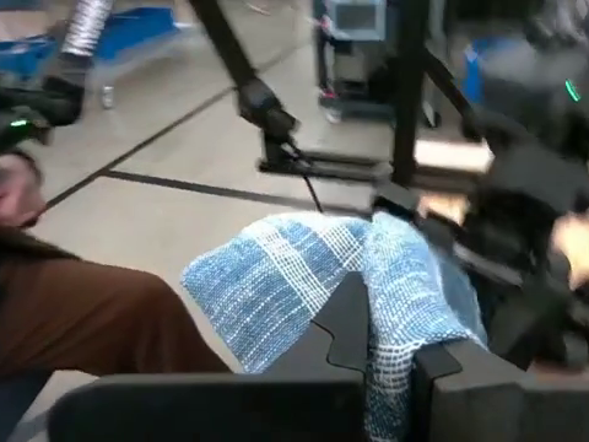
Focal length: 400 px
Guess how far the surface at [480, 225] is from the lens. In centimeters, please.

25.2 cm

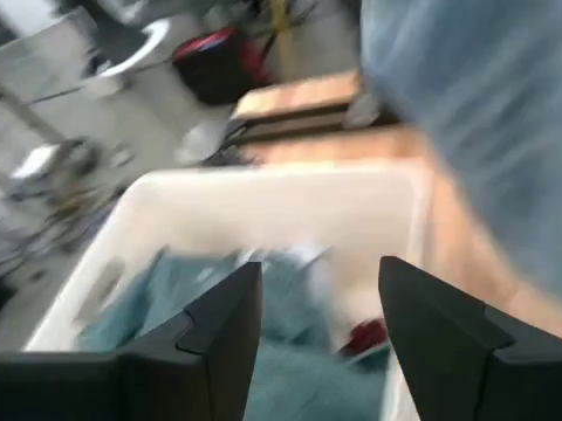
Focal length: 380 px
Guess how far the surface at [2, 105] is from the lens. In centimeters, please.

266.1 cm

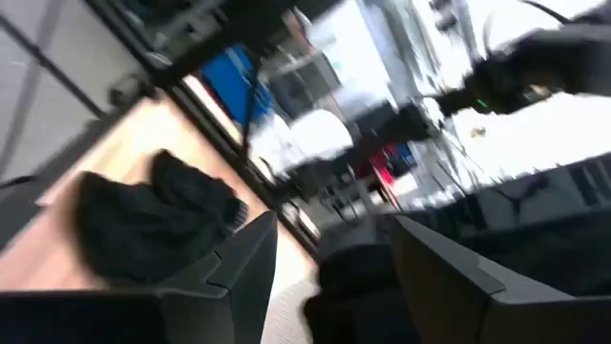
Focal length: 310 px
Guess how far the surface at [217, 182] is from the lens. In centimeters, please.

50.5 cm

